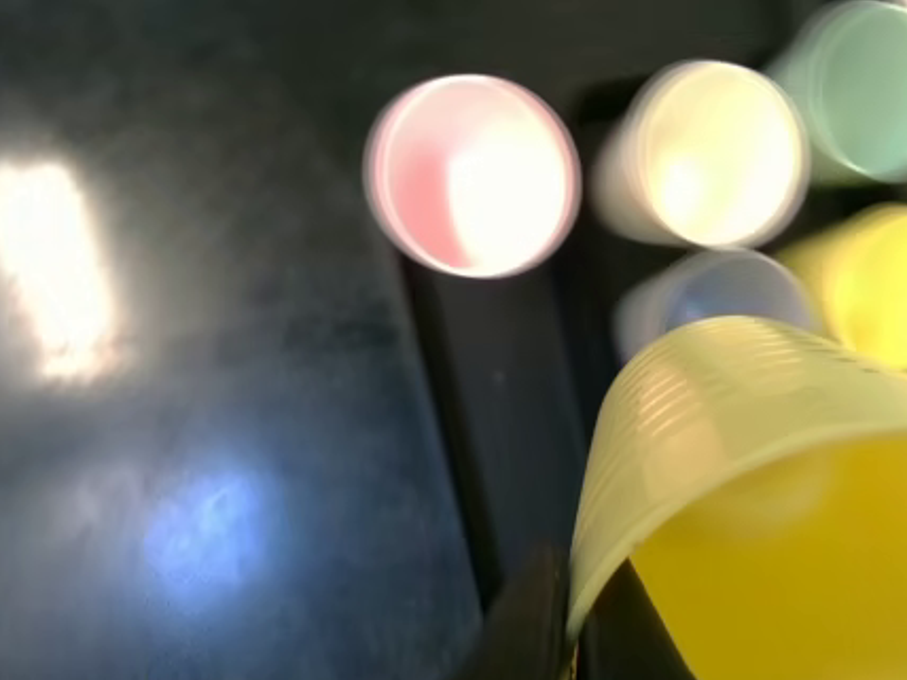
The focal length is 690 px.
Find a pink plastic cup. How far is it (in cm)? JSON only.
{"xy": [473, 179], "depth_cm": 27.1}
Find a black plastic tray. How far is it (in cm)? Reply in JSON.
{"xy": [511, 399], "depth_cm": 35.3}
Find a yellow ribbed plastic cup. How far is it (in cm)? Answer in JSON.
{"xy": [869, 549], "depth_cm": 12.8}
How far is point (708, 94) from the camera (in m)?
0.282
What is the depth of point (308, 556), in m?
0.333
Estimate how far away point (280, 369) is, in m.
0.324
